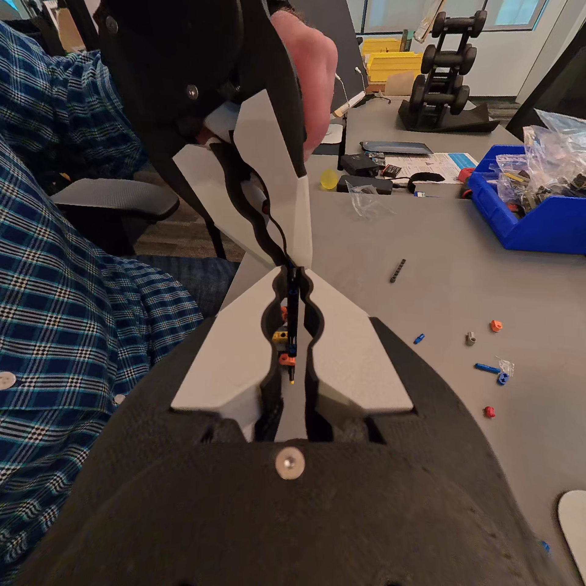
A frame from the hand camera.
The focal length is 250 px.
How far away does the printed sheet @ (440, 164) sit from the point where this was shot?
71.7 cm

How far is the printed sheet @ (440, 164) located from the table @ (444, 285)?
53.4 cm

Which is farther away in this picture, the table @ (444, 285) or the spot at pixel (60, 78)?
the table @ (444, 285)

Compute the depth of the spot at pixel (30, 314) in camera coordinates.
16.4 cm

Please identify which of the spot at pixel (476, 183) and the spot at pixel (371, 410) is nearest the camera.
the spot at pixel (371, 410)

Along the viewing direction, how far away is the spot at pixel (35, 543)?
18.2 cm

Depth reading at the spot at pixel (38, 189)?
20.0 cm

What is the true 3D distance from the spot at pixel (476, 183) to the spot at pixel (60, 78)?
65.7 cm

